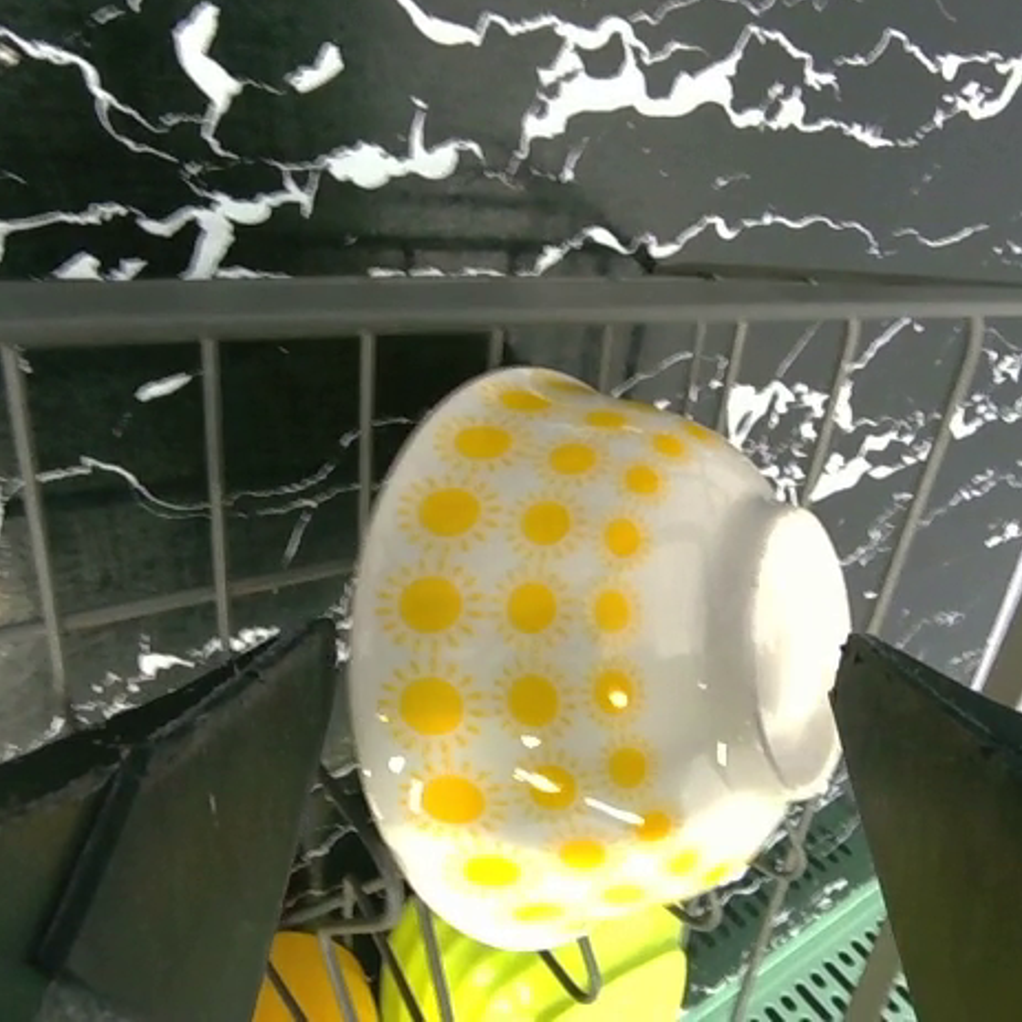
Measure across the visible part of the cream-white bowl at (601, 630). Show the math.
True span ≈ 10.1 cm
Edges: (572, 936), (619, 399)
Span in pixels = √((619 - 572)² + (936 - 399)²) = 539 px
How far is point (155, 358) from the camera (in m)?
0.170
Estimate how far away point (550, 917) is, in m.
0.154
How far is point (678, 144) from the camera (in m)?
0.220
